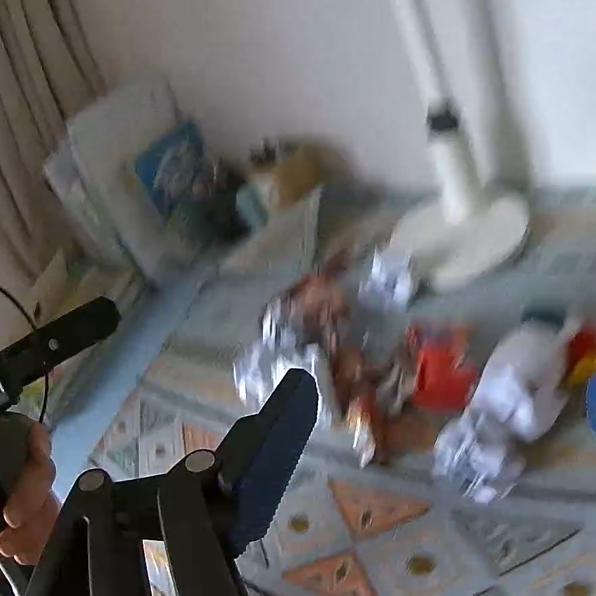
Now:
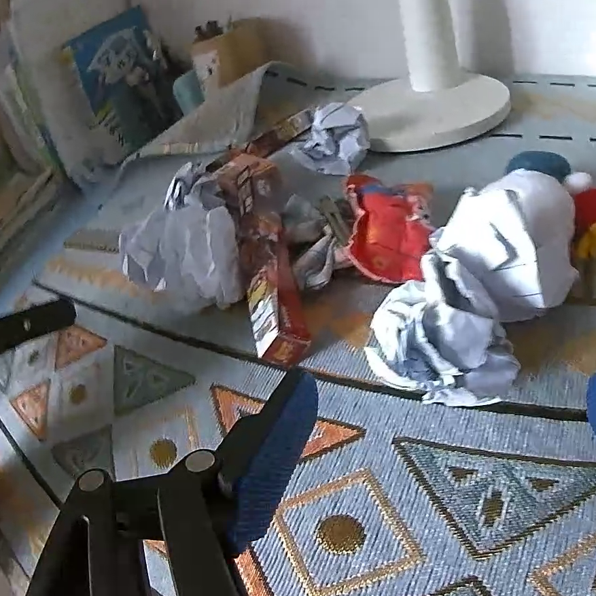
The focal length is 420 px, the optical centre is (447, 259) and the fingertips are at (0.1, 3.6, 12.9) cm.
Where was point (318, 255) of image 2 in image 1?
[392, 390]
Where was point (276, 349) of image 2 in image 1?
[373, 462]
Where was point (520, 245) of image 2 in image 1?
[525, 395]
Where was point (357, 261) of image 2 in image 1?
[420, 398]
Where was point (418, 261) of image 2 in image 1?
[462, 399]
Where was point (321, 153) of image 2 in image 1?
[382, 294]
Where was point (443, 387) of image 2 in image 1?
[479, 482]
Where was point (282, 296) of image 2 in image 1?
[371, 424]
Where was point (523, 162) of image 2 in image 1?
[533, 310]
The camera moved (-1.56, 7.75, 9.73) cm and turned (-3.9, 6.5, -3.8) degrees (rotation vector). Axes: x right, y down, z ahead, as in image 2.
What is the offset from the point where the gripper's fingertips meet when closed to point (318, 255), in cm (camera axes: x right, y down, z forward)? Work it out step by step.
In image 1: (392, 390)
Lens distortion: too large to triangulate
Estimated depth ~ 22.1 cm
Right of the camera ~ -7.1 cm
Down from the camera ~ -0.2 cm
From the fingertips = (right, down, depth) - fingertips = (-7.1, -0.2, 22.1) - (0.1, 3.6, 12.9) = (-7.2, -3.8, 9.2) cm
Would closing now pinch that exact spot? no
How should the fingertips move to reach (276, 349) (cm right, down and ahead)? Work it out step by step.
In image 1: (373, 462)
Lens distortion: too large to triangulate
Estimated depth ~ 17.1 cm
Right of the camera ~ -7.5 cm
Down from the camera ~ 4.0 cm
From the fingertips = (right, down, depth) - fingertips = (-7.5, 4.0, 17.1) - (0.1, 3.6, 12.9) = (-7.6, 0.4, 4.2) cm
Would closing now pinch that exact spot? no
